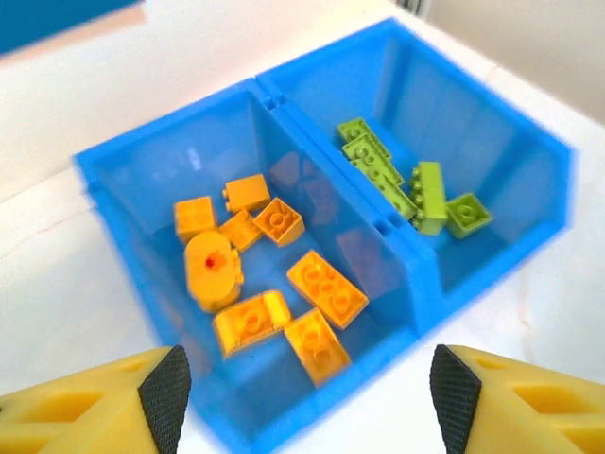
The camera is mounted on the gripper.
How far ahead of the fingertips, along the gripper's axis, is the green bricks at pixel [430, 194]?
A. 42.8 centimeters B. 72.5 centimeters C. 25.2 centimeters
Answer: C
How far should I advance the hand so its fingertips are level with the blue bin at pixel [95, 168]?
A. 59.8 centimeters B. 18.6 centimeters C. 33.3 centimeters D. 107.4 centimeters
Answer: B
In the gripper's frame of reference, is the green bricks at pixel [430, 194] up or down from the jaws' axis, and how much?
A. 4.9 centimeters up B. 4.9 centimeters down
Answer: B
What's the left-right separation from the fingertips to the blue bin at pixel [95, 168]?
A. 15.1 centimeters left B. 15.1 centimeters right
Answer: A
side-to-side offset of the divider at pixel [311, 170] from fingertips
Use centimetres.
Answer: 0.3 centimeters right
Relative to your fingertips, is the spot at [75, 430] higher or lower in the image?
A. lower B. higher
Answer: A
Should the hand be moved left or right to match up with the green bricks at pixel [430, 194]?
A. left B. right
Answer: B
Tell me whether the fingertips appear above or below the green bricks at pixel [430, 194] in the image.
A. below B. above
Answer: A
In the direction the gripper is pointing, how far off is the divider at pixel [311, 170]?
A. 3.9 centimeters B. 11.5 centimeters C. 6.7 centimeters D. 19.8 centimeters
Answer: D
